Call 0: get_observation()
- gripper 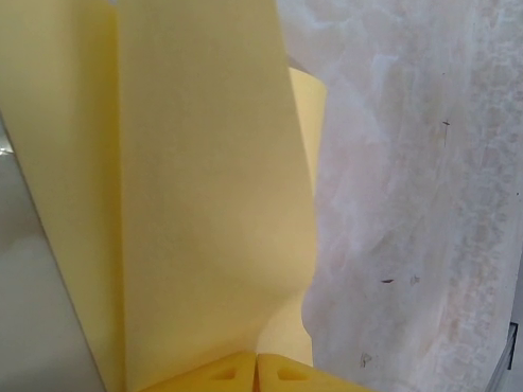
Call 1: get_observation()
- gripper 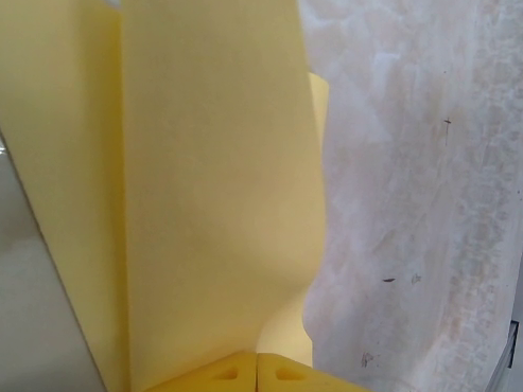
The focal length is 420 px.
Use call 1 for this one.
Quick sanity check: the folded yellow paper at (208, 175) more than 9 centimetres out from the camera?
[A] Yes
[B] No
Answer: B
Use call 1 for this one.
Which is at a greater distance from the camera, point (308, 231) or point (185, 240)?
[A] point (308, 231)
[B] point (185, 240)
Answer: A
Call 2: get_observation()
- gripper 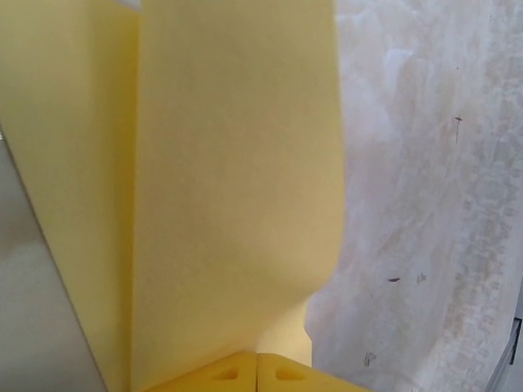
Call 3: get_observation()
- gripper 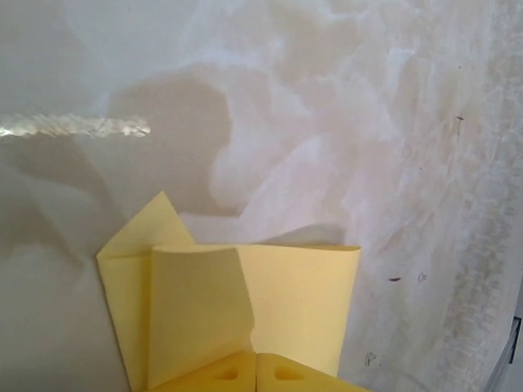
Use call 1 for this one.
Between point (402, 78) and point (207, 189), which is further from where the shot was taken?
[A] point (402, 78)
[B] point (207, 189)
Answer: A
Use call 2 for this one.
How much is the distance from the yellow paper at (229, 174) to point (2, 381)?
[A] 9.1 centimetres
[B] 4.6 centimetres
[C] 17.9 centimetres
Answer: B
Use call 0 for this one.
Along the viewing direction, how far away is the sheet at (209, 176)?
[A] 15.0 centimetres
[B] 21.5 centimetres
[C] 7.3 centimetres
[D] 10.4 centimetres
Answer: C
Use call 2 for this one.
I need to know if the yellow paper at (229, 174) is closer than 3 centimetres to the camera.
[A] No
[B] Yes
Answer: A
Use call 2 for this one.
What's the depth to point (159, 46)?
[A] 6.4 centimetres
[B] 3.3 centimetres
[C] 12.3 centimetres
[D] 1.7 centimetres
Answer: A
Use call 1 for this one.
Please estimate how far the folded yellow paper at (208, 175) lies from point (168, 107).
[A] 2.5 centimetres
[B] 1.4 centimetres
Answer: B
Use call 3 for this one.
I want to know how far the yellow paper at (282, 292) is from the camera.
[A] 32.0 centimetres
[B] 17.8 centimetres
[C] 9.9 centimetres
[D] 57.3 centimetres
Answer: C
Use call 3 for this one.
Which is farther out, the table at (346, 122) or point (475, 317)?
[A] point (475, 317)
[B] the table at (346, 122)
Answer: A
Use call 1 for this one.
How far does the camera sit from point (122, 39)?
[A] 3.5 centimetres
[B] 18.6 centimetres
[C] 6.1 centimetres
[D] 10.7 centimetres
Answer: C
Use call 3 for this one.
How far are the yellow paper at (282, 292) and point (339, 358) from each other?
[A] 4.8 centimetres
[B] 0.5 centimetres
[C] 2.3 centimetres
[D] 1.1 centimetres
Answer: A
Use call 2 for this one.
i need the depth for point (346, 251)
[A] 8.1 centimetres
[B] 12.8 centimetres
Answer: B
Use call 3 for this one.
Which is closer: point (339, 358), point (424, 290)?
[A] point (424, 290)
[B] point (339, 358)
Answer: B
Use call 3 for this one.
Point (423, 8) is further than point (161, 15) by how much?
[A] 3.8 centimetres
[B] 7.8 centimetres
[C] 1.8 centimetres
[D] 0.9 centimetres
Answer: B
